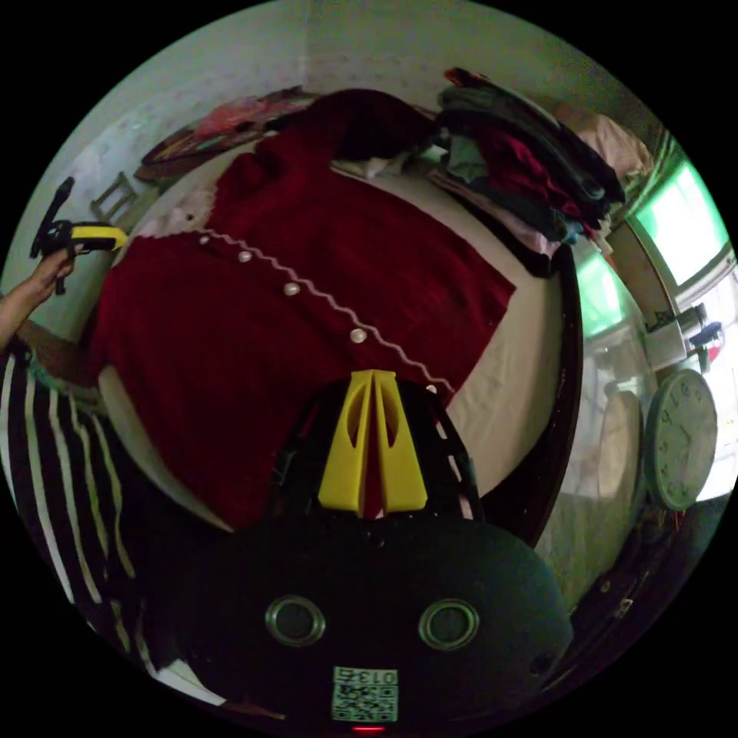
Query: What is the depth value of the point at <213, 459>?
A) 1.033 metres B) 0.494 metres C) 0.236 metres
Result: C
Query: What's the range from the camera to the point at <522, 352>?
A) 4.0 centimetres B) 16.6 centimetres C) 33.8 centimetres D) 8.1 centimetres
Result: C
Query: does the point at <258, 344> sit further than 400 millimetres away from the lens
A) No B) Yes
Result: A
